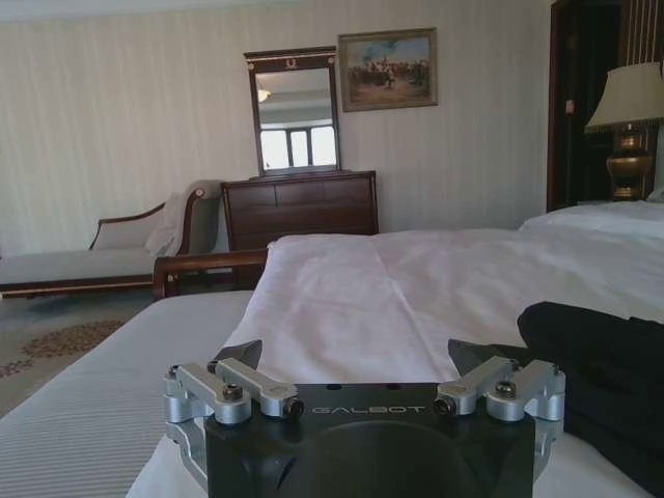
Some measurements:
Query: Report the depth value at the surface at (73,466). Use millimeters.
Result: Approximately 629 millimeters.
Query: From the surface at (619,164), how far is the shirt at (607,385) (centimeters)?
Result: Approximately 234.9 centimeters.
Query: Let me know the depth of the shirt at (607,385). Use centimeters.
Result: Approximately 35.4 centimeters.
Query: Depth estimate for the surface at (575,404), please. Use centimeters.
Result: Approximately 33.8 centimeters.
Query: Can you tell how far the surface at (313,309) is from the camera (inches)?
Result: Approximately 28.7 inches.
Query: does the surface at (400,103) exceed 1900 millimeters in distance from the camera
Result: Yes.
